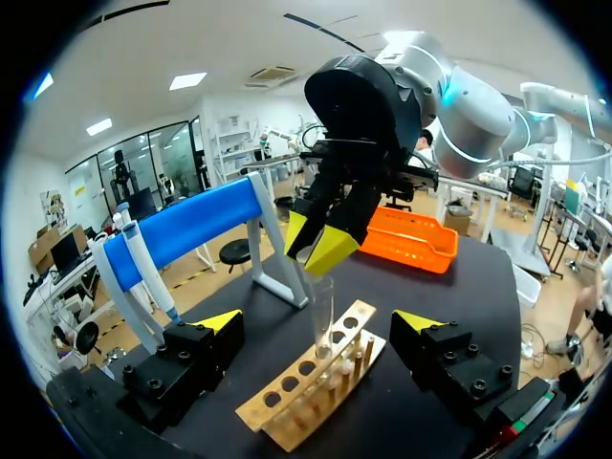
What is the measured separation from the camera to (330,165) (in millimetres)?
174

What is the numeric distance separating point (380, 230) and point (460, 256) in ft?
0.90

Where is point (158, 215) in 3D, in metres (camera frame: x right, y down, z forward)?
(-0.213, -0.031, 0.213)

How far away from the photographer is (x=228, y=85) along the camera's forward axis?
3115 mm

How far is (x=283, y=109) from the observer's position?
191.56 inches

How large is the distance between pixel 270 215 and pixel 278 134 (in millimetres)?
2596

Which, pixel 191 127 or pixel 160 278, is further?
pixel 191 127

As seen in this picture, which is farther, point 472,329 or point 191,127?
point 191,127

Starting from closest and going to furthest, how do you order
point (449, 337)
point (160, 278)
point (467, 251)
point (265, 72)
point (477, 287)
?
1. point (449, 337)
2. point (160, 278)
3. point (477, 287)
4. point (467, 251)
5. point (265, 72)

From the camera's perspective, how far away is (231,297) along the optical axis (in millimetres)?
446

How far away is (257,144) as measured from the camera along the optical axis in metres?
4.58

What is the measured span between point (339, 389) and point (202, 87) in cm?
472.9

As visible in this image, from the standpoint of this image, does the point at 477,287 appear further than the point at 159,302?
Yes

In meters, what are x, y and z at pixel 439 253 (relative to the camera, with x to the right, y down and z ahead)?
(0.289, 0.035, 0.411)

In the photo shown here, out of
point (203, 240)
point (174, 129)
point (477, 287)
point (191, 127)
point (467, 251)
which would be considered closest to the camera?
point (203, 240)

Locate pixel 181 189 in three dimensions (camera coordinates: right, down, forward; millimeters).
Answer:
(-3746, -1369, 4654)

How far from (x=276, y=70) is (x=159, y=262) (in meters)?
4.29

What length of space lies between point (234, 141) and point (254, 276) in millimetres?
4674

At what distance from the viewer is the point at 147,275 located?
178mm

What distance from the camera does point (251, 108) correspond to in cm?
417.1

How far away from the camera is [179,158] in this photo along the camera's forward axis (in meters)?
4.33

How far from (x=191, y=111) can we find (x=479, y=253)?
19.894ft

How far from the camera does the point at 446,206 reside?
80.81 inches
